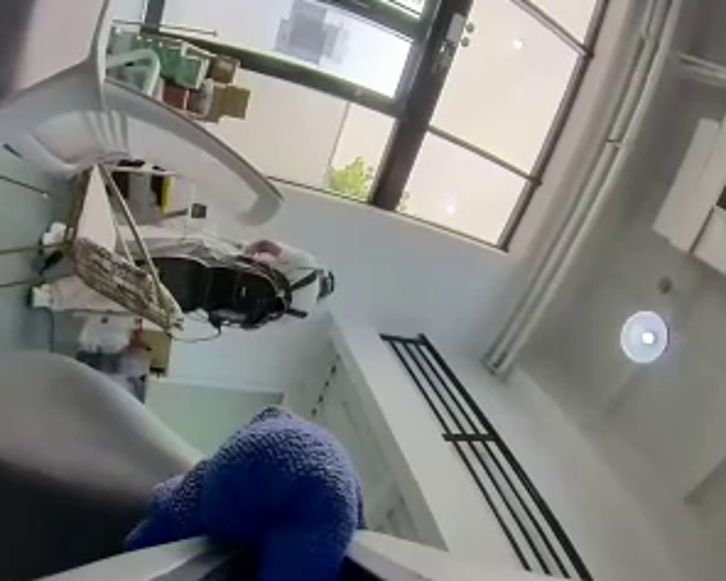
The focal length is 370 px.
How much more distant than the spot at pixel (x=101, y=82) is the spot at pixel (x=418, y=113)?
3.19 m.
Depth of the spot at pixel (x=582, y=393) from the viewer?
4.56 m.
Does the spot at pixel (x=280, y=91) appear deeper in the image than the spot at pixel (x=543, y=378)?
No.
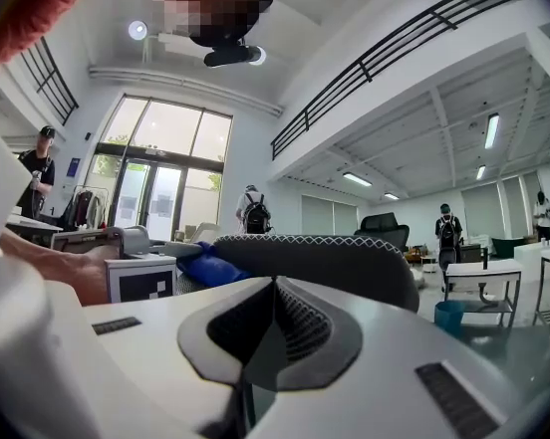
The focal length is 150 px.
How much more distant than the spot at pixel (x=253, y=78) is the spot at pixel (x=416, y=182)?
0.56 m.
Depth of the spot at pixel (x=263, y=76) from the viewer?
3.13 m.
Does the spot at pixel (x=276, y=152) appear deeper in the image than the spot at pixel (x=297, y=148)?
Yes.
